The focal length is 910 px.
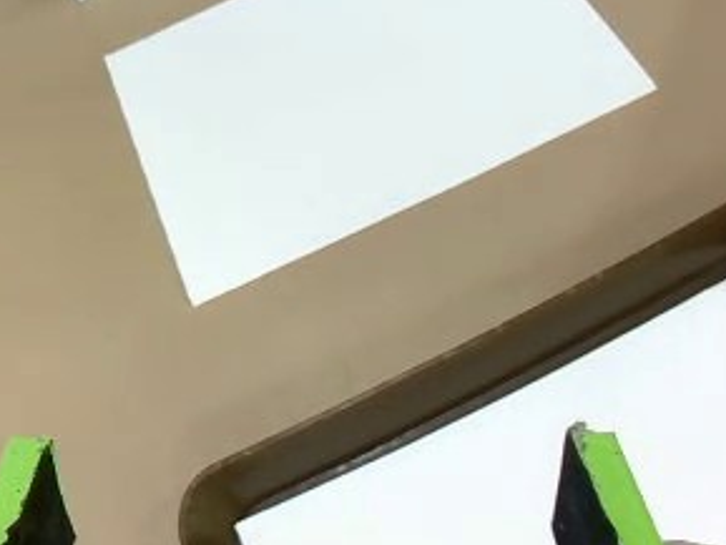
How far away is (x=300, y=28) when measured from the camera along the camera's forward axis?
56.4 centimetres

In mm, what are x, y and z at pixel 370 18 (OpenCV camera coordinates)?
(6, -161, 558)

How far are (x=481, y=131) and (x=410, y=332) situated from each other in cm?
12.7

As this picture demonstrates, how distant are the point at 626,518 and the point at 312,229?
0.384m

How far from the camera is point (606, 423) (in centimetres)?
41.7

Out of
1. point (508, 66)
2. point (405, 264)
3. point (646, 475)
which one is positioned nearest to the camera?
point (646, 475)

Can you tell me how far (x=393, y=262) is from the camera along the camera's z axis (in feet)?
1.574

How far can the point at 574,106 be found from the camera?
504mm

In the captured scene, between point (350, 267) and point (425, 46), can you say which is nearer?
point (350, 267)

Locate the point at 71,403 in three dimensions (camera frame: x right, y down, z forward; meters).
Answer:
(-0.158, 0.074, 0.474)

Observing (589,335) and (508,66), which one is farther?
(508,66)

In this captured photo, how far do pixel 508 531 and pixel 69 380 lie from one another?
0.249 meters

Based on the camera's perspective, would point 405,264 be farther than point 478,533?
Yes

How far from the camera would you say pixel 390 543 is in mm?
408

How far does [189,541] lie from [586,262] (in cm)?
24.2

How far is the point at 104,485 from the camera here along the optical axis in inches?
17.69

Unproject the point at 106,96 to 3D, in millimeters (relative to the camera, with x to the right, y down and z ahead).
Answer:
(-168, -114, 568)

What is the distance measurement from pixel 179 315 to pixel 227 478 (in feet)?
0.360

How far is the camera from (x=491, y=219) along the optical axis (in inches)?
18.94

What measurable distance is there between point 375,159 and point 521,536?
22.6 centimetres

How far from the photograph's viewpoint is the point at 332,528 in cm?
41.6

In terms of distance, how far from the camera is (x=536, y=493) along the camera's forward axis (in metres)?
0.407

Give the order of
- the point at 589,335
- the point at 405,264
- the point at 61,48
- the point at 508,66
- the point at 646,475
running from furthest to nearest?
the point at 61,48 > the point at 508,66 > the point at 405,264 > the point at 589,335 > the point at 646,475
